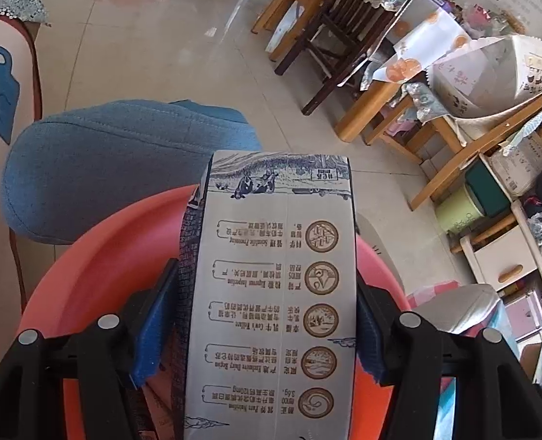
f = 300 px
Q1. Need depth of the grey-blue milk carton at pixel (269, 315) from the camera. Use centimeters. Answer in JSON.
A1. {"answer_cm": 9.1}

Q2. what depth is the pink plastic basin at pixel (89, 272) at
Use centimeters. Answer in JSON.
A2. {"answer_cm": 10.5}

Q3. Say the depth of the blue cushion at pixel (118, 160). Use centimeters. Answer in JSON.
A3. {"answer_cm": 19.4}

Q4. For this image, determine the depth of point (514, 187). Use centimeters. Answer in JSON.
A4. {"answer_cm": 112.6}

Q5. how far apart the pink plastic basin at pixel (89, 272) and the blue cushion at pixel (118, 160)
Use centimeters. Answer in JSON.
A5. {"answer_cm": 11.7}

Q6. Let me know the depth of point (78, 196). Use centimeters. Answer in JSON.
A6. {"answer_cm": 18.1}

Q7. Tell which is farther away: point (193, 334) or point (446, 82). Answer in JSON.
A7. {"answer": "point (446, 82)"}

Q8. Determine the additional camera distance of point (458, 274) over point (151, 50). Use centimeters. Answer in JSON.
A8. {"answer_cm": 27.2}

